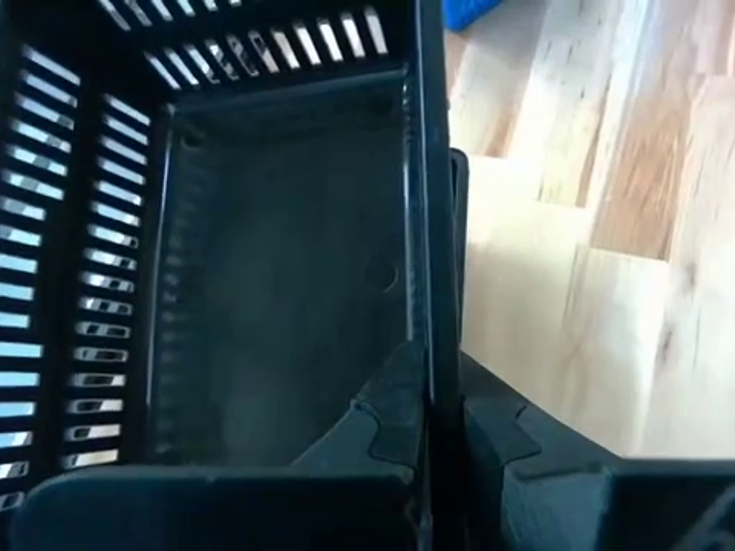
Question: how far away is point (x=244, y=346) from the camera in this shot
Give it in cm.
Answer: Roughly 17.8 cm.

Question: Which of these is closer to the viewer: point (x=209, y=127) or point (x=561, y=238)?
Answer: It's point (x=209, y=127).

Question: Where along the depth axis is point (x=533, y=219), counting from the camera (cm)?
Answer: Somewhere near 25.8 cm.

Question: how far is point (x=209, y=127) from point (x=703, y=192) in real life
Give it in cm.
Answer: About 23.7 cm, straight-line.

Question: Where along the depth axis is point (x=167, y=225), counting from the camera (cm)?
Answer: Point (x=167, y=225) sits about 19.7 cm away.

Question: Given 16 cm, is point (x=703, y=192) nearer the camera than that? Return a boolean.
Answer: False

